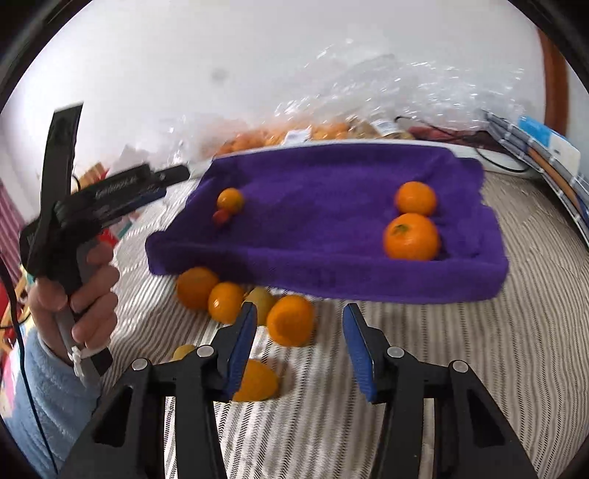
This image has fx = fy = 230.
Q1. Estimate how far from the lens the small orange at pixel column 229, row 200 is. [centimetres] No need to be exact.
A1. 26

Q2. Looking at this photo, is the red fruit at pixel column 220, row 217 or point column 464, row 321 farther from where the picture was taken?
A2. red fruit at pixel column 220, row 217

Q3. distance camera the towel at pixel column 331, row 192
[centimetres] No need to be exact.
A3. 26

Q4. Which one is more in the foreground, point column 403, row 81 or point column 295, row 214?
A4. point column 295, row 214

